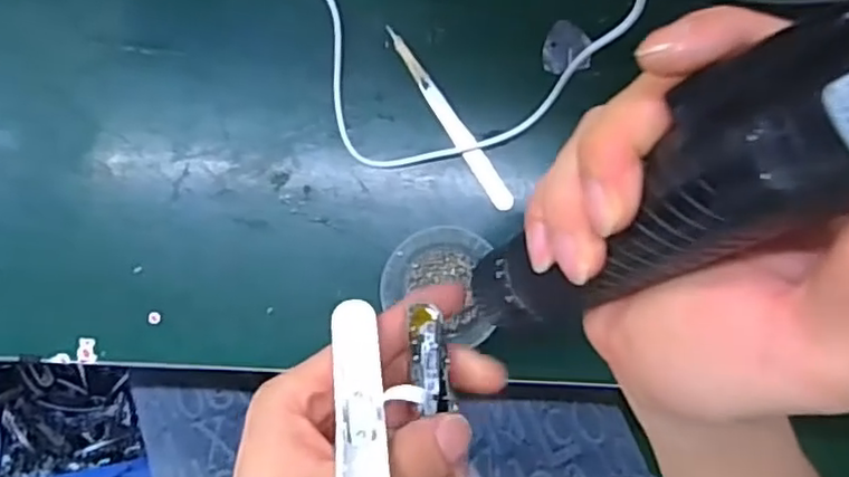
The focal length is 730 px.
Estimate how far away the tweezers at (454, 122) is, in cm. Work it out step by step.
Opposite edges: (389, 27), (509, 210)
Physical size across the line of sight ≈ 12.7 cm
Size in pixels = √((509 − 389)² + (210 − 27)²) = 219 px
Distance from the camera = focal length × physical size ÷ size in pixels = 730 × 12.7 ÷ 219 = 42.3 cm
